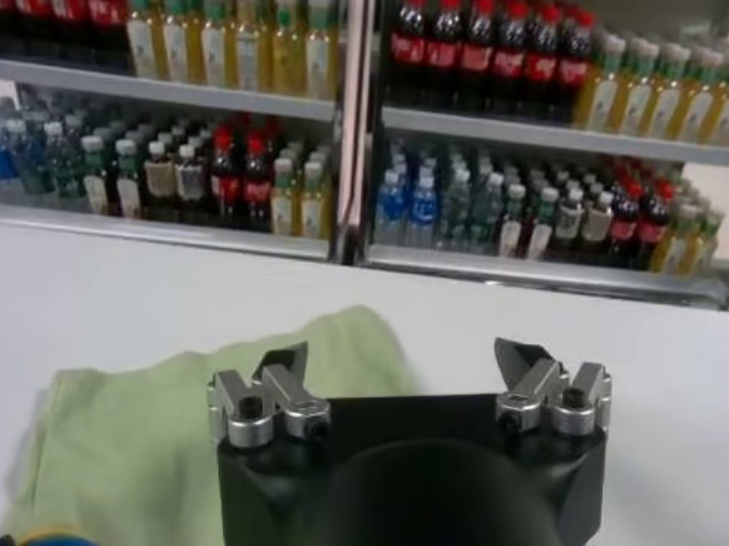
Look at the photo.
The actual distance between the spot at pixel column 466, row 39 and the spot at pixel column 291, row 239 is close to 573 millimeters.
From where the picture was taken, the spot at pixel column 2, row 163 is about 1176 millimeters away.
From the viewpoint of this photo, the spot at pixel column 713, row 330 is 296 millimeters away.
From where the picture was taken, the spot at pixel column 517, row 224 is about 1128 millimeters away.
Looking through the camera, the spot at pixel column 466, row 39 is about 1002 millimeters away.
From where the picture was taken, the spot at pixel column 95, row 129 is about 1203 millimeters away.
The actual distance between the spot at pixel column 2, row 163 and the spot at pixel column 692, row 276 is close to 1647 millimeters.
